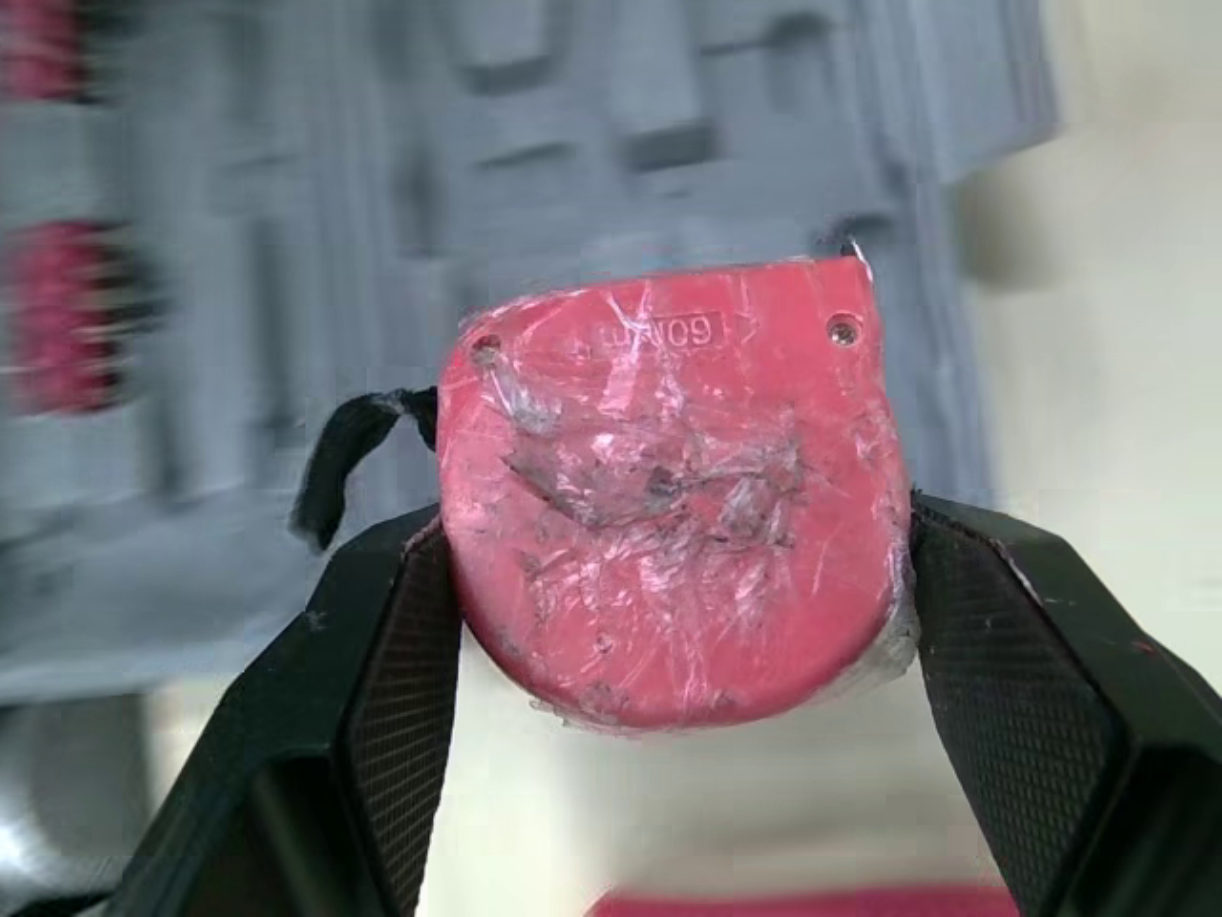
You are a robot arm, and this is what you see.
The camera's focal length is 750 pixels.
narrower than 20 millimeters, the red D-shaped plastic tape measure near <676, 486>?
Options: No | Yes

No

